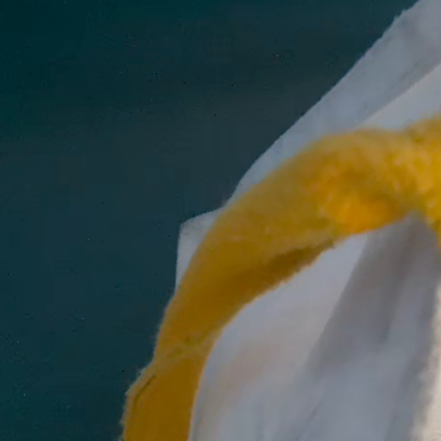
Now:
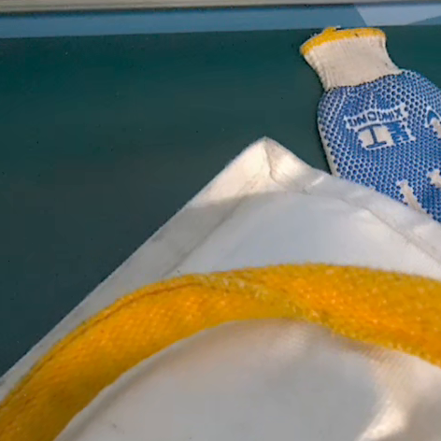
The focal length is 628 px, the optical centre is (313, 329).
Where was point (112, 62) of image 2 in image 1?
out of view
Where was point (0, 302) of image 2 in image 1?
[125, 255]
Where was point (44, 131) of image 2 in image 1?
[161, 66]
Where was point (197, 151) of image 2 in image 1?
[317, 71]
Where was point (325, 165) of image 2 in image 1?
out of view
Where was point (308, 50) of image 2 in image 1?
out of view
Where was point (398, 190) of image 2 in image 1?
out of view
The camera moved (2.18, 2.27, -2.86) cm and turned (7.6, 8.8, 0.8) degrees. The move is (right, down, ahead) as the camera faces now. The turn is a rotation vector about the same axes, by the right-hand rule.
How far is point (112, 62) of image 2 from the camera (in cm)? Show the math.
Match in image 1: out of view, so can't triangulate
Estimated depth ≈ 44.0 cm
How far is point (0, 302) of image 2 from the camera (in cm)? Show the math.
Match in image 1: (125, 255)
Lens distortion: small, but non-square pixels can throw off triangulation
Estimated depth ≈ 35.3 cm
